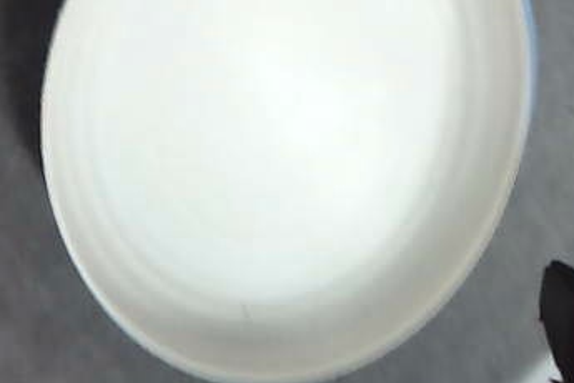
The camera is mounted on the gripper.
Prompt: Distance from the jaw tips to the white plate at pixel (287, 95) along the approach axis? Tell me briefly.
Response: The white plate at pixel (287, 95): 6.6 inches.

Prompt: What's the sideways correction so the jaws line up with the white plate at pixel (287, 95)? Tell me briefly.
Response: 0.3 inches right to line up with the white plate at pixel (287, 95).

